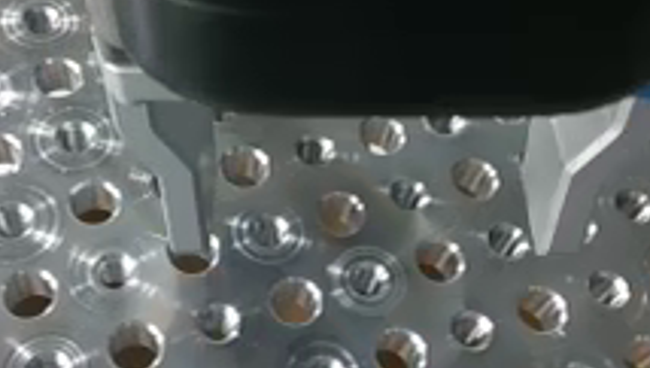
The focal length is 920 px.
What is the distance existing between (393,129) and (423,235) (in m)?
0.02

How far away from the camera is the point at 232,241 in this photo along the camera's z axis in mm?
165

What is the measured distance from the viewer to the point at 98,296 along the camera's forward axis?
156mm

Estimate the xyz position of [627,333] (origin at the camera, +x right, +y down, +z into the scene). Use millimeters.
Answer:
(55, 27, 168)

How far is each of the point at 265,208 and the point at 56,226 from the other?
0.122ft

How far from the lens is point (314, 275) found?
0.539ft

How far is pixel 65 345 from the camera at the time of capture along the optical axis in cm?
15.1

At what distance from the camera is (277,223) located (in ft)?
0.55

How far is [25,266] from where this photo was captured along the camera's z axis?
0.16m

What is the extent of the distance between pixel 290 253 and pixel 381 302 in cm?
1.8

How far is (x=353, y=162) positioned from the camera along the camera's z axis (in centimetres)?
17.7

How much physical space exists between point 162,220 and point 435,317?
0.170ft

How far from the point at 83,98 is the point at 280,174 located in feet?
0.13

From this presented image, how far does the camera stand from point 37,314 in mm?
158

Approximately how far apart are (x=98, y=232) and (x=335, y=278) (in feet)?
0.14

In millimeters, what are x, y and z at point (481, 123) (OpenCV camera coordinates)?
(31, -12, 186)

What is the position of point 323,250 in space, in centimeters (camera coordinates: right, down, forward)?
(0.0, 1.2, 16.7)

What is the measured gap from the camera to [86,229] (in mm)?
162
